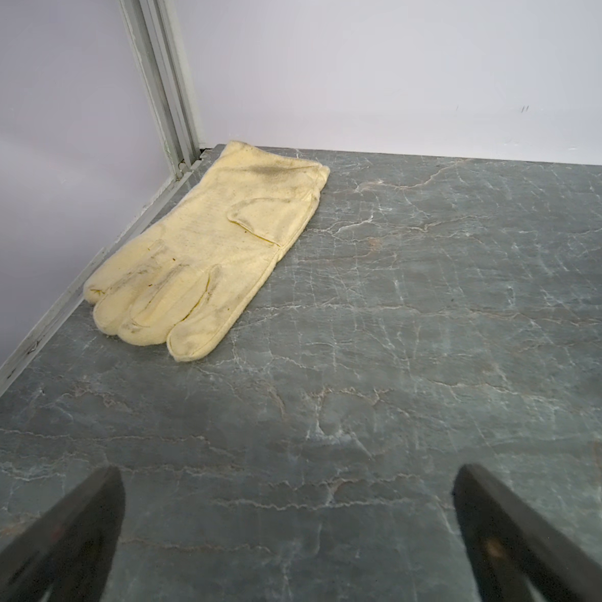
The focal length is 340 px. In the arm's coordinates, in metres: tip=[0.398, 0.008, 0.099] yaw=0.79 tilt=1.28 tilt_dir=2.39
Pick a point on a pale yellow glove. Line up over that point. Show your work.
Pale yellow glove: at (212, 254)
Where the gripper would land: (294, 560)
Offset right in the image ~ -0.063 m
Offset up in the image ~ 0.194 m
Image right, in the arm's axes = (cos(yaw), sin(yaw)) = (cos(0.79), sin(0.79)) = (0.704, 0.710)
Image up, in the arm's axes = (-sin(yaw), cos(yaw)) = (-0.710, 0.704)
Move = offset right * image right + offset up * image up = -0.063 * (0.704, 0.710) + 0.194 * (-0.710, 0.704) = (-0.182, 0.092) m
New position = tip + move = (0.398, 0.008) + (-0.182, 0.092) = (0.216, 0.100) m
Distance to move = sqrt((-0.182)**2 + 0.092**2) = 0.204 m
Lined up before the move (within 0.02 m)? 0.204 >= 0.02, so no
